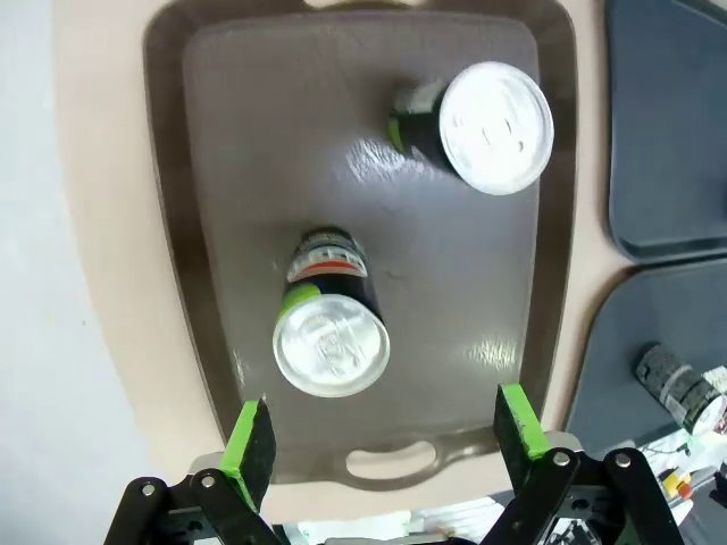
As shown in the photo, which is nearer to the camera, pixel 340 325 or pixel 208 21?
pixel 340 325

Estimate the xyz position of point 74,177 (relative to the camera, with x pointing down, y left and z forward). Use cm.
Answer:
(-7.4, 21.3, 24.5)

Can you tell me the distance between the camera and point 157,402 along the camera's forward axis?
1.075ft

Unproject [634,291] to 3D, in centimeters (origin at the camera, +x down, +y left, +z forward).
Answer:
(1.2, -26.3, 34.0)

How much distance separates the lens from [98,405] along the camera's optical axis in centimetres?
32.5

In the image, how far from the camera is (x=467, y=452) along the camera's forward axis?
364mm

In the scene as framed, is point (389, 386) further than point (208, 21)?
Yes

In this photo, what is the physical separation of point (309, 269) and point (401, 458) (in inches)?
9.86

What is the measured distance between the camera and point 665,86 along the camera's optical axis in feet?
0.87

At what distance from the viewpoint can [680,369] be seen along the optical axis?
32.1 centimetres

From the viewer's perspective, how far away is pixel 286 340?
0.584 feet

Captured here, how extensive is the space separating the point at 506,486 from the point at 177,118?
1.623 ft

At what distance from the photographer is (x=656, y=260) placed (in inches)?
12.84

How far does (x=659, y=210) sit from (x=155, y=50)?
0.43 metres

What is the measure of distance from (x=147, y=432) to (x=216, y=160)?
267 mm

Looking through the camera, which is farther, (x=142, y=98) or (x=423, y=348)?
(x=423, y=348)

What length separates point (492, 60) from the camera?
0.819 ft

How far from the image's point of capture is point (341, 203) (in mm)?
277

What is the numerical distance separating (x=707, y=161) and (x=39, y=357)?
0.68 metres

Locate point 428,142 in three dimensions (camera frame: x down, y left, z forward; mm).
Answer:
(-60, -29, 173)

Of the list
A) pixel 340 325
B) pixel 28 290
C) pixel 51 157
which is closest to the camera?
pixel 340 325

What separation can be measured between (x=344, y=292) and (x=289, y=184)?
0.12m

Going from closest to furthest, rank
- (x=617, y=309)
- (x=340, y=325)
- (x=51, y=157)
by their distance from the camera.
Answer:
(x=340, y=325) < (x=51, y=157) < (x=617, y=309)
